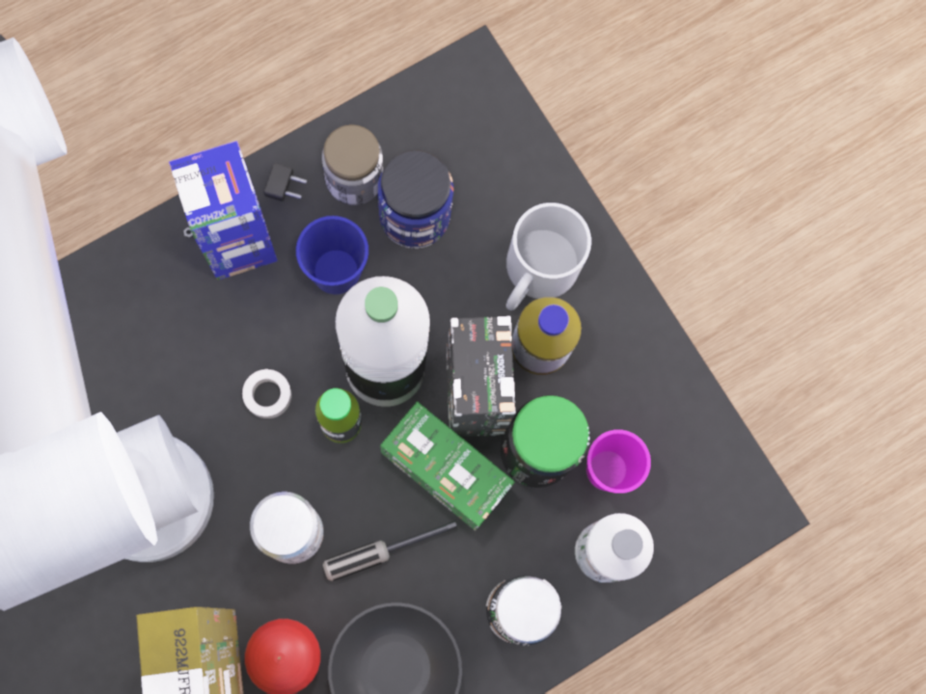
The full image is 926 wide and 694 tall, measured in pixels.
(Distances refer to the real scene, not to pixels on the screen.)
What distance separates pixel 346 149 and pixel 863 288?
1.312m

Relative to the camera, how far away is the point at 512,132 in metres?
1.556

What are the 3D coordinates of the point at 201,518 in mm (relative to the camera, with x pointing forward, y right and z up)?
(1418, -277, -181)

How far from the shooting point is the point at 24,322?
995mm

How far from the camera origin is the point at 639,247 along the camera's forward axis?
2431 millimetres

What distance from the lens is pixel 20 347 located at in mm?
982

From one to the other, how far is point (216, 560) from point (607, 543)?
42.4 cm

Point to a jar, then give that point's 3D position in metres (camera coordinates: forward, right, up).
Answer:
(415, 199), at (1.412, -0.050, 0.156)

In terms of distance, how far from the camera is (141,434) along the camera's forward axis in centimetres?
129.2

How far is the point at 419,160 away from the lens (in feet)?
4.661

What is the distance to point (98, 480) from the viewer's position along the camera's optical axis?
3.006 feet

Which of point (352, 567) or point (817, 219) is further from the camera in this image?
point (817, 219)

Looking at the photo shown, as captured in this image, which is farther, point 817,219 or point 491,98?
point 817,219

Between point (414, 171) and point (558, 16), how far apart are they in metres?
1.200

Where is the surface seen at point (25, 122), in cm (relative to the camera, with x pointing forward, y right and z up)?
(109.9, -35.8, 18.4)

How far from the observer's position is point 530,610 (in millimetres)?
1329

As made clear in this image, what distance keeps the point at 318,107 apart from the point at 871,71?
1035 mm

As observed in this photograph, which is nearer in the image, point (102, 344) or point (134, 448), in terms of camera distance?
point (134, 448)

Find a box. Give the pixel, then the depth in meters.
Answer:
(446, 466), 1.407 meters
